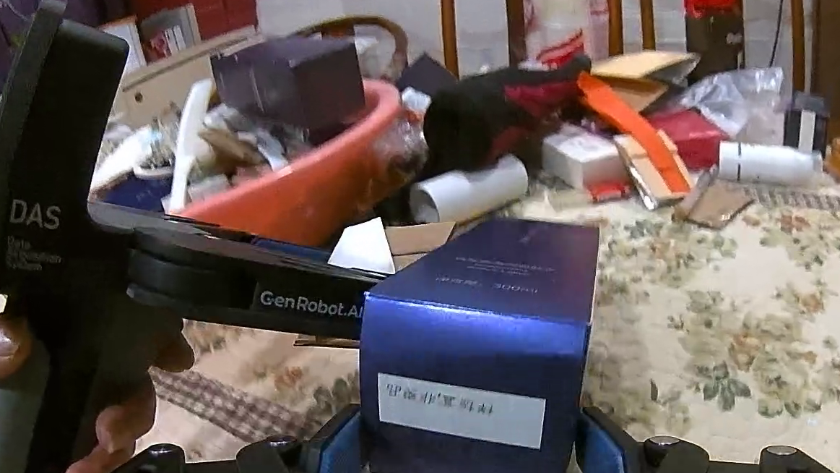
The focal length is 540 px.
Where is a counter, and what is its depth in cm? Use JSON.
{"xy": [820, 324], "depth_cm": 28.7}
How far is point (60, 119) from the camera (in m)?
0.098
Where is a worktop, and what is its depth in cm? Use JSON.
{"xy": [784, 324], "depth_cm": 29.5}
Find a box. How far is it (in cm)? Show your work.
Position in the image: (481, 353)
Opposite edges: (361, 340), (584, 369)
Size in pixels = √((584 − 361)² + (369 − 340)²) = 225 px
Physical size ≈ 4.7 cm
Distance from the camera = focal length × physical size / size in pixels = 540 × 4.7 / 225 = 11.3 cm
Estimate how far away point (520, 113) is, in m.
0.461
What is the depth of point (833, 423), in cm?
22.7
